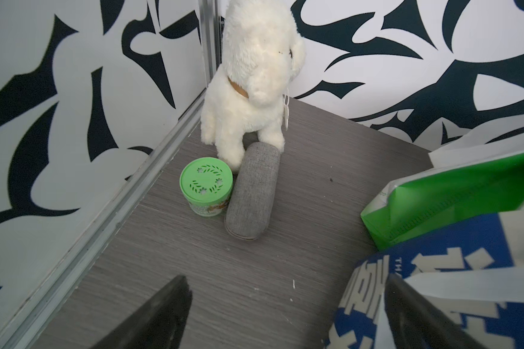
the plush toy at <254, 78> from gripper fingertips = 8.2 inches
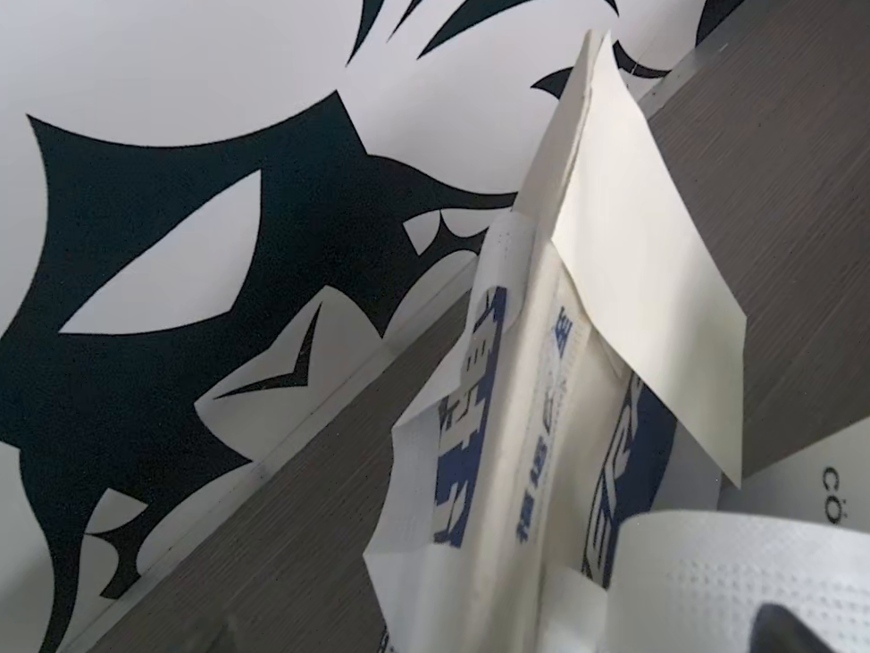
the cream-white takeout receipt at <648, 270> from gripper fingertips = 4.5 inches
